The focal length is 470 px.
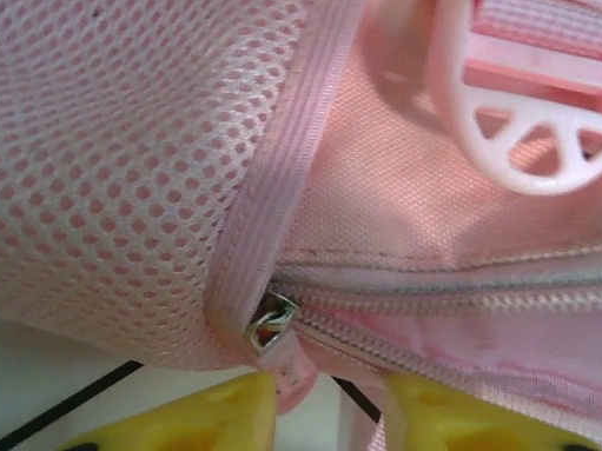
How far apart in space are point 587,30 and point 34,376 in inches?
6.26

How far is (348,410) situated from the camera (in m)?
0.139

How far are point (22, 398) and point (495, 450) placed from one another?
0.395 ft

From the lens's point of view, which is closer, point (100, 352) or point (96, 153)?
point (96, 153)

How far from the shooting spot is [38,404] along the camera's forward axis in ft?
0.418

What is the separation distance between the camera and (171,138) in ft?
0.283

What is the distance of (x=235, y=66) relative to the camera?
0.091m

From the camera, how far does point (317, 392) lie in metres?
0.141

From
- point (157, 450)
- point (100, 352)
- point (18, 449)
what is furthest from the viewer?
point (100, 352)

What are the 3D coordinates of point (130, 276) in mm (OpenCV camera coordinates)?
(-31, 9, 86)

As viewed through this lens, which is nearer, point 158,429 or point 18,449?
point 158,429

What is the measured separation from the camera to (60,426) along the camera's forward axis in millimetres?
124

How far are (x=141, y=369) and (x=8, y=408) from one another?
0.034 metres

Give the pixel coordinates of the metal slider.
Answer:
(272, 325)

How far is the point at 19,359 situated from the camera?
0.443 ft

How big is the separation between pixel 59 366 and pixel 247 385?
0.080 meters

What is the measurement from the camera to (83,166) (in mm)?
85

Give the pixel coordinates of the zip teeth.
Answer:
[476,293]

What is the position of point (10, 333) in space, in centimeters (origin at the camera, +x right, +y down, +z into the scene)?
(-8.6, 3.2, 14.0)
